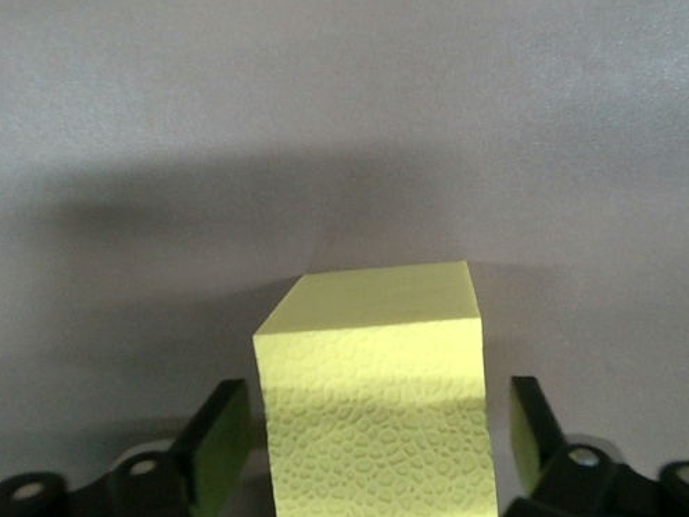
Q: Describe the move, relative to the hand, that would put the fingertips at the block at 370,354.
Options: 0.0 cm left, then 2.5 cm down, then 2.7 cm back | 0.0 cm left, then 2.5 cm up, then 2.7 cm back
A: 0.0 cm left, then 2.5 cm up, then 2.7 cm back
